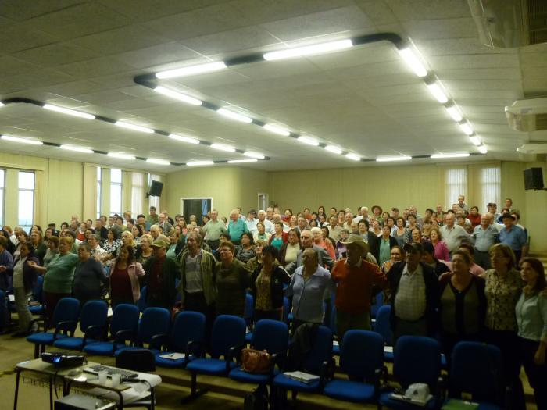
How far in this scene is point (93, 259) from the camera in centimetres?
588

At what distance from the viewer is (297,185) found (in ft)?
58.4

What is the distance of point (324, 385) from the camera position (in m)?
3.70

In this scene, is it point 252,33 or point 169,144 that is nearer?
point 252,33

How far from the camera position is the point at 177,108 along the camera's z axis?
767 cm

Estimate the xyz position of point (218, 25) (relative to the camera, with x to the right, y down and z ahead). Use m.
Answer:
(-0.51, -1.65, 4.24)

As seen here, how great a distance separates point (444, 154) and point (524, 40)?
10.2 m

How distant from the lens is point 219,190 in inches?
636

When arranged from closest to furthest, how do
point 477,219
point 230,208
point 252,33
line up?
point 252,33
point 477,219
point 230,208

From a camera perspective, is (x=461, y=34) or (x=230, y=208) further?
(x=230, y=208)

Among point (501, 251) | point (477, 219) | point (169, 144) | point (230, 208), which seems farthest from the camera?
point (230, 208)

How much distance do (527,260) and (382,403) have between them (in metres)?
1.53

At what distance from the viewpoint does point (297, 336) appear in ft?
13.4

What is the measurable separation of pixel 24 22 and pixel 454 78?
4799mm

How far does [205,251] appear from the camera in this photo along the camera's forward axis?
525 centimetres

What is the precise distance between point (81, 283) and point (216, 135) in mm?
5227

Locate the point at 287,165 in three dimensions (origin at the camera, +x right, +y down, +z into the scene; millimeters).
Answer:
(510, -1379, 16312)

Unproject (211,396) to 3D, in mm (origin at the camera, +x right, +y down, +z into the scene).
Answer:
(-607, 1872, 4520)

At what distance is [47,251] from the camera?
757 cm

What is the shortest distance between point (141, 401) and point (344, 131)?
7.53 meters

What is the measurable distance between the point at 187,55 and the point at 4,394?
13.1ft

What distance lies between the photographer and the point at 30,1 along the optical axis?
3.78m

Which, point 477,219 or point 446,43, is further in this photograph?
point 477,219
